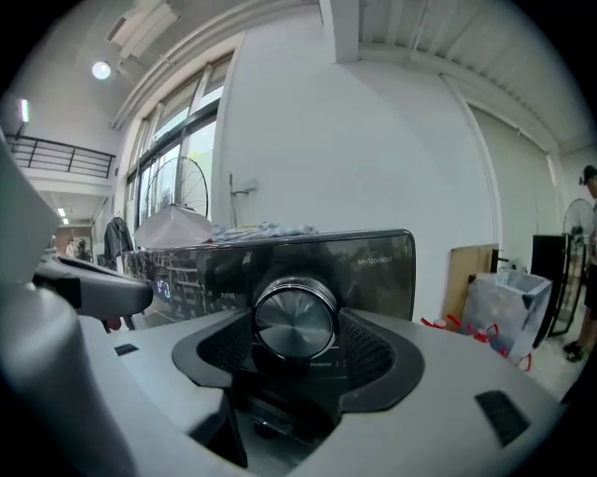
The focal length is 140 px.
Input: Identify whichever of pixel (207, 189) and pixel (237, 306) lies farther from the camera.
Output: pixel (207, 189)
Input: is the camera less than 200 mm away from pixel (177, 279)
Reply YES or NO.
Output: YES
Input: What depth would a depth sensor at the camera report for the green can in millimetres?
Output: I can't see the green can here.
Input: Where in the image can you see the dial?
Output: (295, 320)
